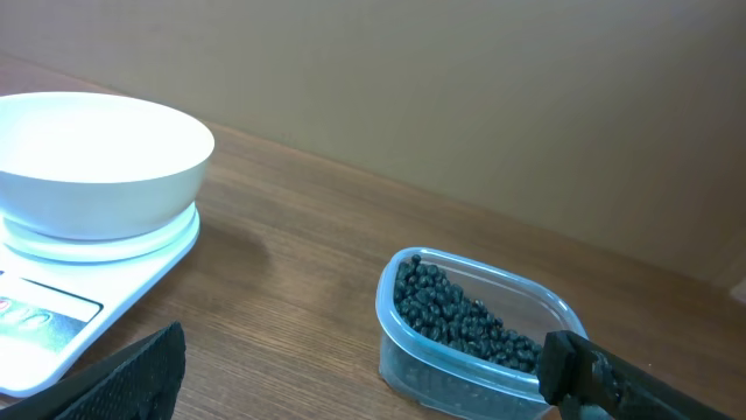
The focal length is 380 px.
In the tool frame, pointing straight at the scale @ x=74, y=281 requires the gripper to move down.
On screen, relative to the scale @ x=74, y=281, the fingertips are lower.
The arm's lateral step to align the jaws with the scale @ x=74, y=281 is 0.21 m to the left.
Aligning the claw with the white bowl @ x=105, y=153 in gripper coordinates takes 0.25 m to the left and 0.03 m down.
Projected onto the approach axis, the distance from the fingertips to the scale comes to 0.15 m.
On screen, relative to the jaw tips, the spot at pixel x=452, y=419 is lower.
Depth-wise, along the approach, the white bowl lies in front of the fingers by 0.27 m.
